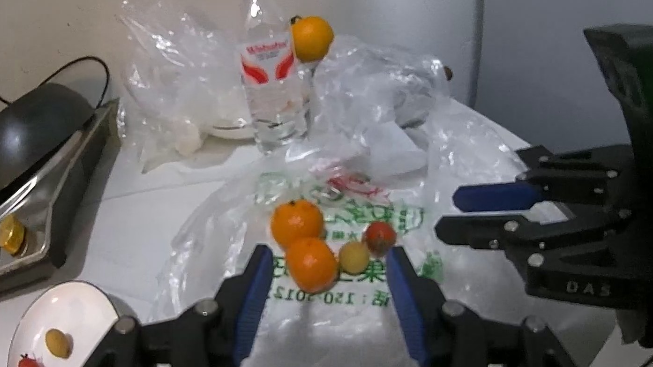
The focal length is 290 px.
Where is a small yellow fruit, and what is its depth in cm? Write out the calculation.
Location: (355, 258)
Opposite edges: (354, 240), (354, 275)
Span in pixels = 275 - 240 = 35 px
True span ≈ 2.7 cm
Distance = focal length * true span / span in pixels = 290 * 2.7 / 35 = 22.4 cm
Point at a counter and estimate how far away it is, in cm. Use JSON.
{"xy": [132, 216], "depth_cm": 29.3}
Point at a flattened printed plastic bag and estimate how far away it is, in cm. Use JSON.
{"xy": [353, 301], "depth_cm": 20.0}
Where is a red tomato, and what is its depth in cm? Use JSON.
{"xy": [380, 237], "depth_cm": 22.1}
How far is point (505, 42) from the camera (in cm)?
46.0
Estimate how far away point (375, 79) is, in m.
0.262
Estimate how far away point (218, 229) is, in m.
0.209
